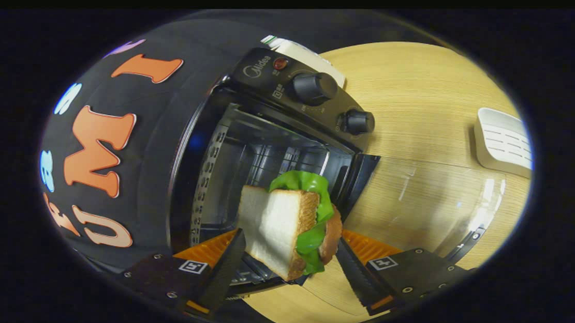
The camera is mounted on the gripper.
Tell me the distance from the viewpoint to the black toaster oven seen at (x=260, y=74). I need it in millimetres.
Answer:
100 millimetres or so.
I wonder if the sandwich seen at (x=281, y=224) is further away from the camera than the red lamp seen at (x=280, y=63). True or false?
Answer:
true
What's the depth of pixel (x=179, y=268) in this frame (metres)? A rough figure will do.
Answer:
The depth is 0.06 metres.
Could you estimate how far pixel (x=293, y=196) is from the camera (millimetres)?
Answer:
It's about 129 millimetres away.
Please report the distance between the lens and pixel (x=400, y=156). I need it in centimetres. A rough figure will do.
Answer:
It's about 17 centimetres away.
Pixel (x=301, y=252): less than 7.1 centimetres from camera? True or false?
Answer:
false
